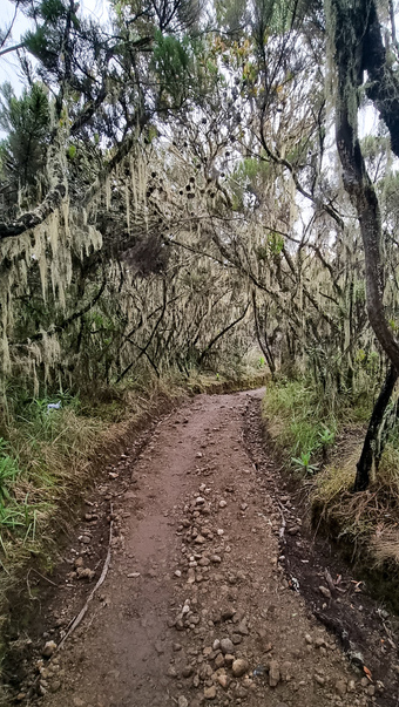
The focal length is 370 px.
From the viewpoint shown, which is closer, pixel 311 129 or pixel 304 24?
pixel 304 24

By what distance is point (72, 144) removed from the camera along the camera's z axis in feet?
14.5

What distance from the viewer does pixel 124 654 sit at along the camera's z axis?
83.5 inches

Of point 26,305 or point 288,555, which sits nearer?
point 288,555

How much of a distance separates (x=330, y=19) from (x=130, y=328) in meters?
5.23

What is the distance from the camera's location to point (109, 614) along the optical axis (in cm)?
240

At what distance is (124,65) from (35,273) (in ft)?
8.28

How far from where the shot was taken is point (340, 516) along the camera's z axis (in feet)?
8.87

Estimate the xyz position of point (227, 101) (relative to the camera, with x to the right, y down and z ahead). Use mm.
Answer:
(405, -3558, 5445)

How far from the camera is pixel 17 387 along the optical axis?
4231mm

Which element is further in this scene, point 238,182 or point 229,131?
point 238,182

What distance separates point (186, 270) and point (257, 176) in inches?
99.9

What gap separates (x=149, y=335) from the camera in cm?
758

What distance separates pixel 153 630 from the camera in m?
2.27

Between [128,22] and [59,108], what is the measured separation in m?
1.29

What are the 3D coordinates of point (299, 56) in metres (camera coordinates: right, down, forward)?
(1.30, -3.79, 4.90)

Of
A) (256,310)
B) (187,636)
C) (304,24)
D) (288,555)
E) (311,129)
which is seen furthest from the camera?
(256,310)

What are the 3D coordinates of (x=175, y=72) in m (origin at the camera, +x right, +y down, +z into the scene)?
(-0.23, -2.86, 3.96)

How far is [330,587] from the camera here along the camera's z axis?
2.40 meters

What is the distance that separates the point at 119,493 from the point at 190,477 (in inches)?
31.2

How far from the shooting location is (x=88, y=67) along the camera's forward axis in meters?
4.28

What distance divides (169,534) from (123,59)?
16.4 ft

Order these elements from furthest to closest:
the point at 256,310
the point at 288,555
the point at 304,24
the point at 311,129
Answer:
the point at 256,310
the point at 311,129
the point at 304,24
the point at 288,555
